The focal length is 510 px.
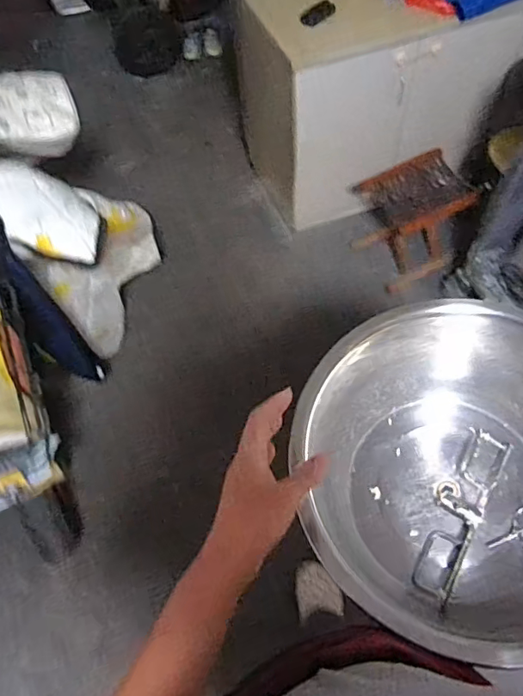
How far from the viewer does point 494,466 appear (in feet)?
2.231

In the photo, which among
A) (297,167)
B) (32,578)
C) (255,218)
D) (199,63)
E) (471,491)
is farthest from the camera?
(199,63)

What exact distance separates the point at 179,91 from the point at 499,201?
1714 mm

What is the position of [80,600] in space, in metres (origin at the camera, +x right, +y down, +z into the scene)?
(-0.444, 0.625, 1.338)

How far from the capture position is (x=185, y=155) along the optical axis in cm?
205.5

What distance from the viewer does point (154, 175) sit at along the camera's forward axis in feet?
6.770

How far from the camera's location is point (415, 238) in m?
1.715

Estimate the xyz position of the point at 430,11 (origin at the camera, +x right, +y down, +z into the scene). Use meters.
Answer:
(0.466, -0.926, 1.352)

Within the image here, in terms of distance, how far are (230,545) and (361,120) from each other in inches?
57.44

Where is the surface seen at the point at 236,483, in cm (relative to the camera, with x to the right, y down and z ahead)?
(-1.9, 11.4, 44.1)

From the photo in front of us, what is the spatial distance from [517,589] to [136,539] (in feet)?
3.768

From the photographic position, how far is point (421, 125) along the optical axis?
5.266 feet

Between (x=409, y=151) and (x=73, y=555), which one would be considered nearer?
(x=73, y=555)

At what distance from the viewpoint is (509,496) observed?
0.664 metres

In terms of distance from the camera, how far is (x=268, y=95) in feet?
5.340

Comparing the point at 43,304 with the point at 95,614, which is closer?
the point at 43,304

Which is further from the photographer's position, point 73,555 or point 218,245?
point 218,245

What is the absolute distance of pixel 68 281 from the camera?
136.5cm

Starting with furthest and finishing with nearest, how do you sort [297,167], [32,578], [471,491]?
[297,167]
[32,578]
[471,491]

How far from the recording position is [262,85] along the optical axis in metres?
1.617

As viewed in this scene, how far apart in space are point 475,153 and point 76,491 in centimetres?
168.5

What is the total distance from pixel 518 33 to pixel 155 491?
69.81 inches

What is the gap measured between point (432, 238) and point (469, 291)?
0.238 m
